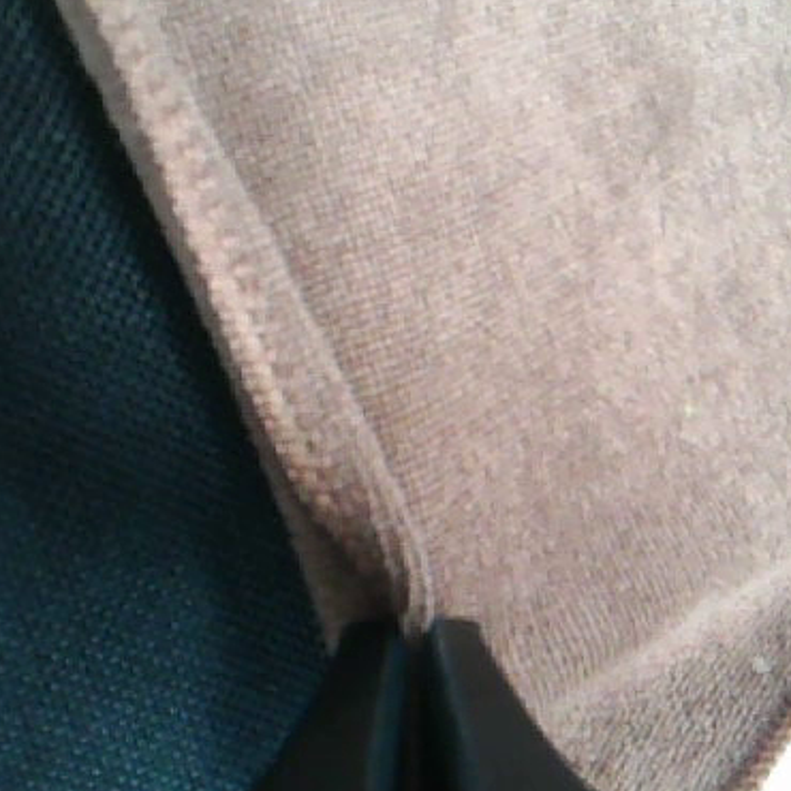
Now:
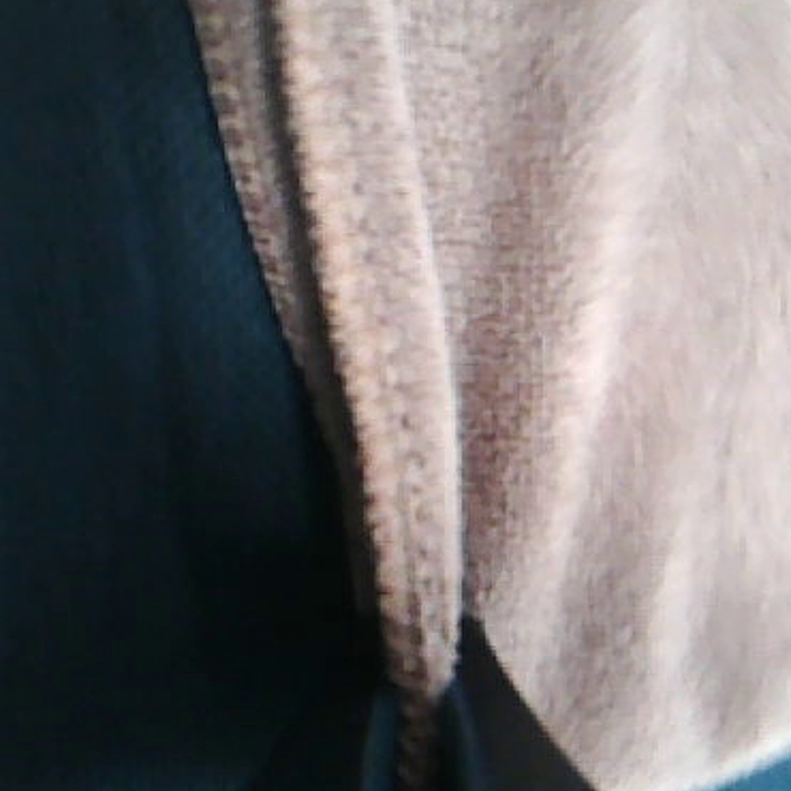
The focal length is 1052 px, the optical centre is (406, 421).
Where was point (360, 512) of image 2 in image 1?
moved
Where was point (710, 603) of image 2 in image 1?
out of view
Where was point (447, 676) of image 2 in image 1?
on the gripper
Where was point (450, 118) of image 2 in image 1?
out of view
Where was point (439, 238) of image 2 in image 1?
out of view
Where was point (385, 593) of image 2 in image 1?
moved
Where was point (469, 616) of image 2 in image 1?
moved
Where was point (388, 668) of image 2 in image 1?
on the gripper
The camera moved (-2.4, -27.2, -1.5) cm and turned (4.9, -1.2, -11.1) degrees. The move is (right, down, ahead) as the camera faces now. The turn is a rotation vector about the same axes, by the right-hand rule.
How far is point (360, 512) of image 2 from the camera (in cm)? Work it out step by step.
Match in image 1: it moved, so can't triangulate
Estimated depth: about 11.1 cm
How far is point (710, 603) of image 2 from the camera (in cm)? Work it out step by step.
Match in image 1: out of view, so can't triangulate
Estimated depth: about 13.8 cm
